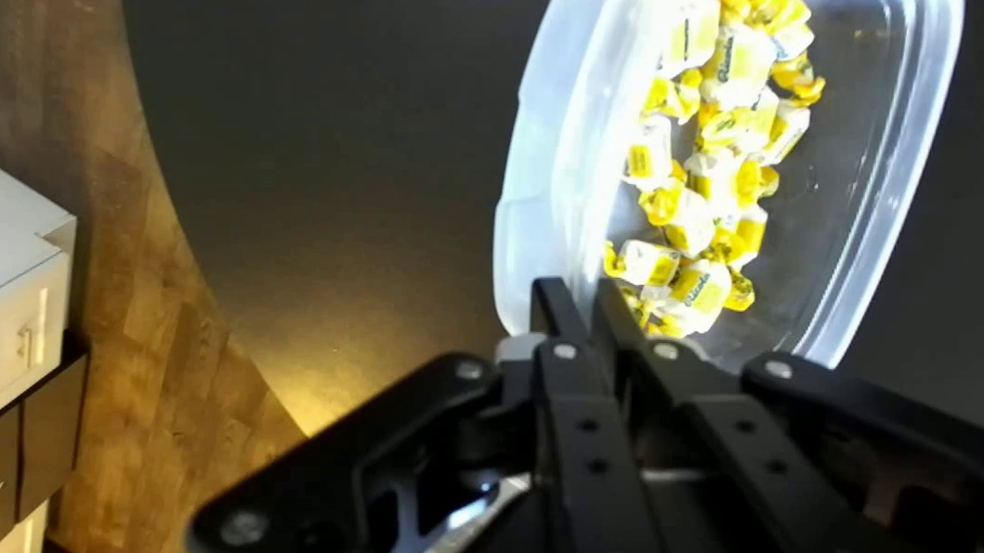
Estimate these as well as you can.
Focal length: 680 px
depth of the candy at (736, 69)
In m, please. The candy at (736, 69) sits about 0.208 m away.
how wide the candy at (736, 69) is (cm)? Somewhere near 1.9 cm.
